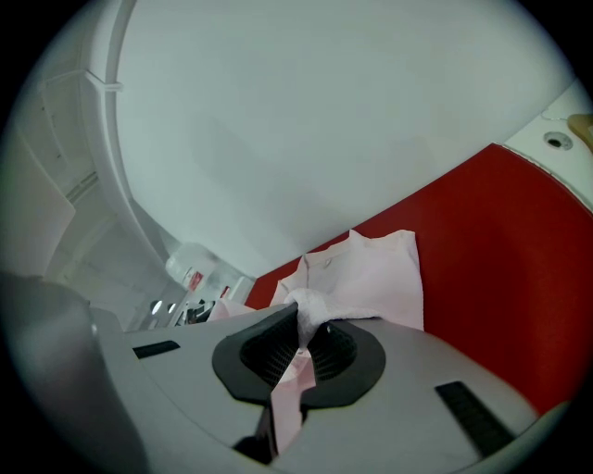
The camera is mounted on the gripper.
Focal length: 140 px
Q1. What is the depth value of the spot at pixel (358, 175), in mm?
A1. Roughly 306 mm

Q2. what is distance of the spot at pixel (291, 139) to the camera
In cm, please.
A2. Roughly 28.7 cm

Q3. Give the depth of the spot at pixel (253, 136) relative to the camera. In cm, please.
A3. Roughly 29.7 cm

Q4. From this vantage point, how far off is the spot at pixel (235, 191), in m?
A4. Roughly 0.433 m

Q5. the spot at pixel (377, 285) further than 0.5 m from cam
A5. No

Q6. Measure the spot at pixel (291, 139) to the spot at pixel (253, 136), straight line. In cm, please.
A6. Roughly 10.1 cm

